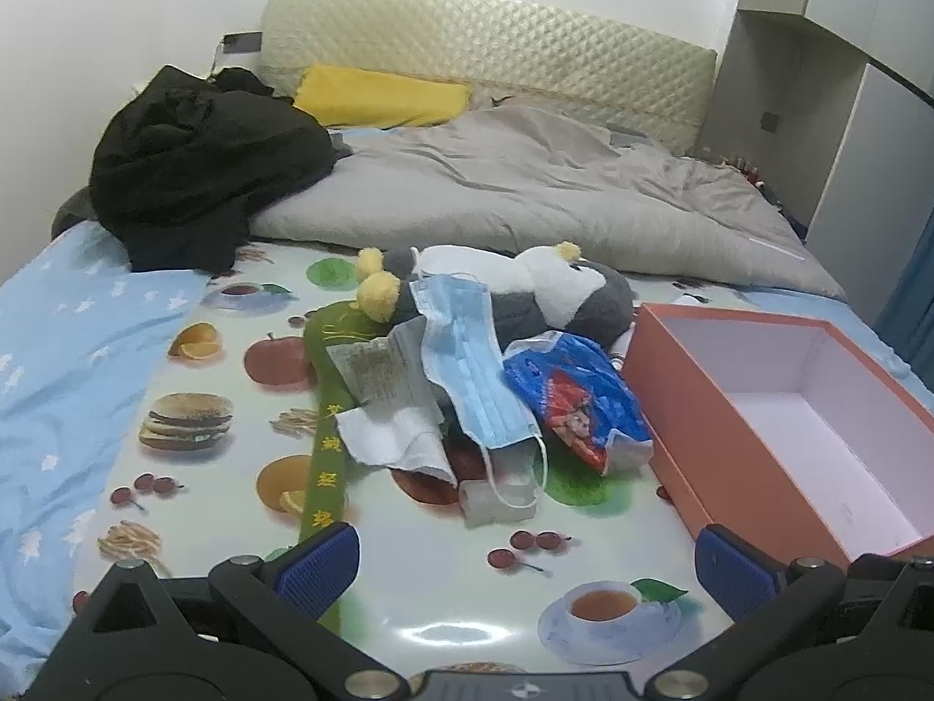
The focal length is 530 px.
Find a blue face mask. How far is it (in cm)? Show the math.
Location: (471, 359)
Edge pixels: (436, 275), (499, 449)
Apparent span = √((499 − 436)² + (449 − 275)²) = 185 px
Physical span ≈ 17.1 cm
Depth = focal length × physical span / apparent span = 530 × 17.1 / 185 = 49.0 cm
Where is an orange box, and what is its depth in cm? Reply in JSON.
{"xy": [712, 430], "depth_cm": 42.0}
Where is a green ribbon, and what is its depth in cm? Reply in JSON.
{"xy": [327, 451], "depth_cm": 40.1}
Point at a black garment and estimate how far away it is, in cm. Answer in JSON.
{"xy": [201, 163], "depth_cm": 61.1}
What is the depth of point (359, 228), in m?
0.729
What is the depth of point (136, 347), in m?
0.482
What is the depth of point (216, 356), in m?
0.504
